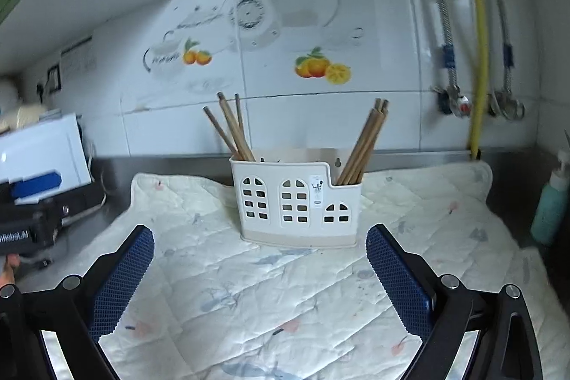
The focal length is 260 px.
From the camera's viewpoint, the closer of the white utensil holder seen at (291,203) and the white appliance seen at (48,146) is the white utensil holder.
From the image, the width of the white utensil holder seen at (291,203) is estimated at 18.6 centimeters.
